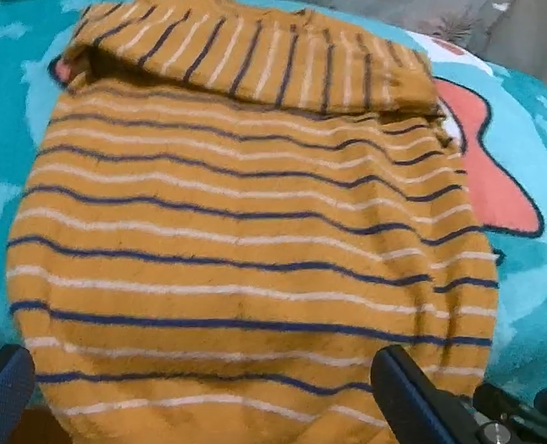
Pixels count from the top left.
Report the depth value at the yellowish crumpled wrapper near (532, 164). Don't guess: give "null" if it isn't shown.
null
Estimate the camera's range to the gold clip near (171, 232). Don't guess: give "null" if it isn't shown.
null
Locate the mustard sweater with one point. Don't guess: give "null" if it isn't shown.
(246, 237)
